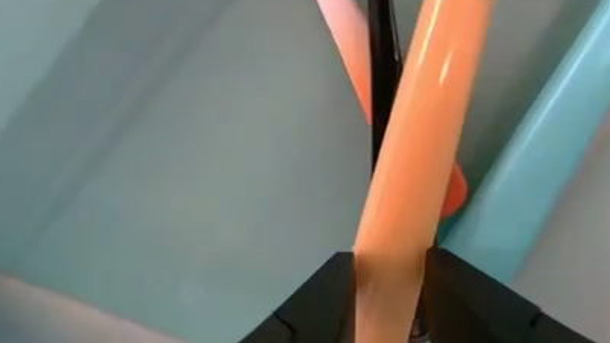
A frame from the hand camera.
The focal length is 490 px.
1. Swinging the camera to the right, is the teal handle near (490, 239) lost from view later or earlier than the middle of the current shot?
later
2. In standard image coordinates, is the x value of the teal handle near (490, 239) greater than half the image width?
yes
